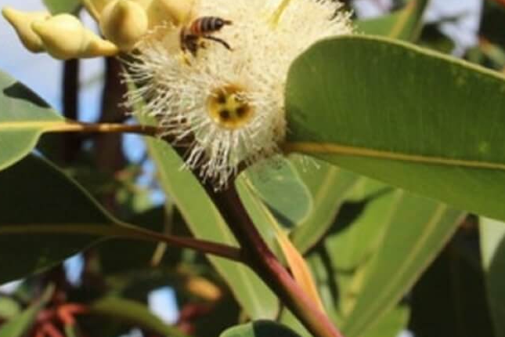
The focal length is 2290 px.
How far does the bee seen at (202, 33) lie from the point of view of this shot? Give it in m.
~0.489 metres
